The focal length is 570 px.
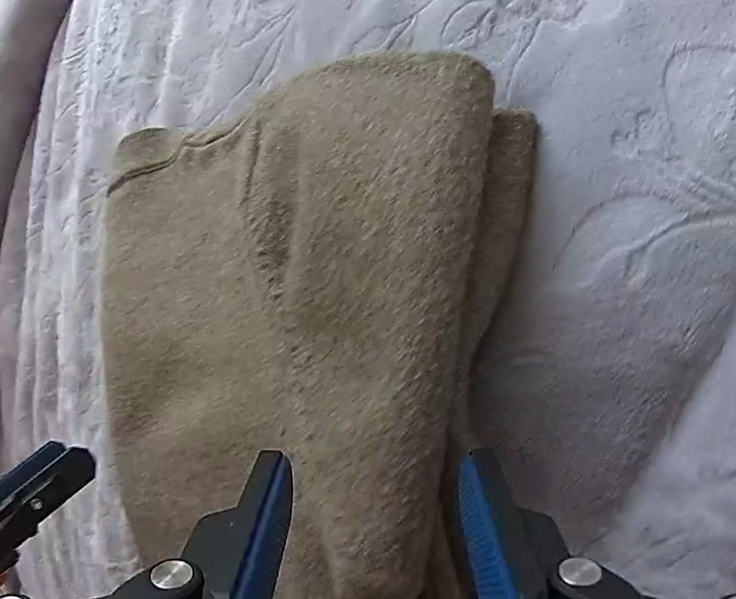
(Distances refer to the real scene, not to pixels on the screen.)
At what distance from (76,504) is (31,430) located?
0.14 meters

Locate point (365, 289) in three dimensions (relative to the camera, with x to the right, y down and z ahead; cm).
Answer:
(-0.1, -0.3, 16.2)

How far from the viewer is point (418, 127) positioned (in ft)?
0.52

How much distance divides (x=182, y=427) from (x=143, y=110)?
223 mm

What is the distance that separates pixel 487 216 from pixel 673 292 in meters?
0.06

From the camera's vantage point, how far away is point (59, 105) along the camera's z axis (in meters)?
0.46

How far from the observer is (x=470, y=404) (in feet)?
0.58

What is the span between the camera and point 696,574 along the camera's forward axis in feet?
0.41

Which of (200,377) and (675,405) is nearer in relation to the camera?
(675,405)

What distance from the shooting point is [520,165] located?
0.16 m

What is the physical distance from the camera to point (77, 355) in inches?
16.71

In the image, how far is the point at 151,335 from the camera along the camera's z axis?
0.786 ft

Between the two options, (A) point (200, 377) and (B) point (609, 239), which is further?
(A) point (200, 377)

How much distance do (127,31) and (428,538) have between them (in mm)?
399

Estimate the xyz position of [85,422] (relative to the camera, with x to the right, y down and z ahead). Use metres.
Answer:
(-0.237, 0.101, 0.421)

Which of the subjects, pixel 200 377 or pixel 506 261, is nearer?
pixel 506 261

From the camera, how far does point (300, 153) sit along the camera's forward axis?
18.7cm
